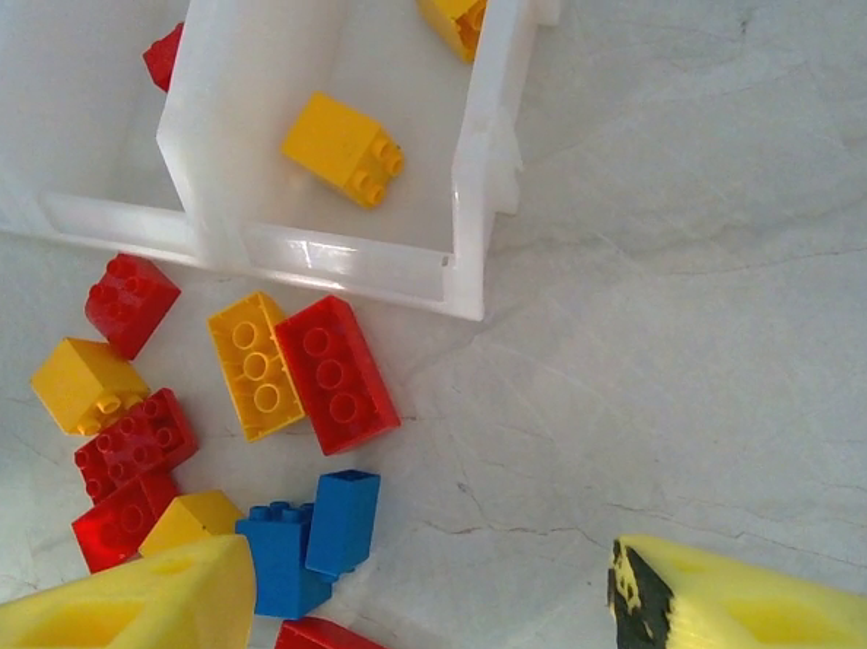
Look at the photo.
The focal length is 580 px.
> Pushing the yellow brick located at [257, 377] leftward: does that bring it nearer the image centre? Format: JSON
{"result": "no"}
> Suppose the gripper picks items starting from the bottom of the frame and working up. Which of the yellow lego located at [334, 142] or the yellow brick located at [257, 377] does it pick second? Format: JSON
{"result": "the yellow lego"}
